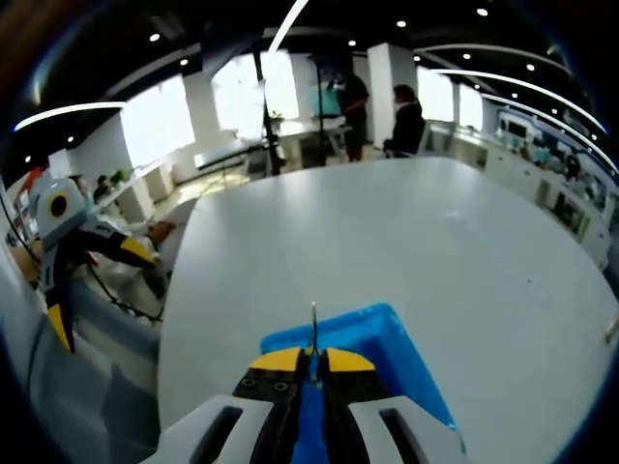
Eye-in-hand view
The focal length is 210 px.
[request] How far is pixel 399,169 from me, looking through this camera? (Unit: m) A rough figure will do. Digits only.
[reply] 0.65
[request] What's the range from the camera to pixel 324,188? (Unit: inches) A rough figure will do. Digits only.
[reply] 21
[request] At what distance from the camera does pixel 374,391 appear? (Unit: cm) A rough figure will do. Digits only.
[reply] 6
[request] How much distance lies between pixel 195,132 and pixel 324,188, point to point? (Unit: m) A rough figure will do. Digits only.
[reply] 3.87
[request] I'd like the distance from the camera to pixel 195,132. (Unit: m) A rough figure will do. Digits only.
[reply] 2.98
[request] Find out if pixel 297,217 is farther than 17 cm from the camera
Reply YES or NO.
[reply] YES
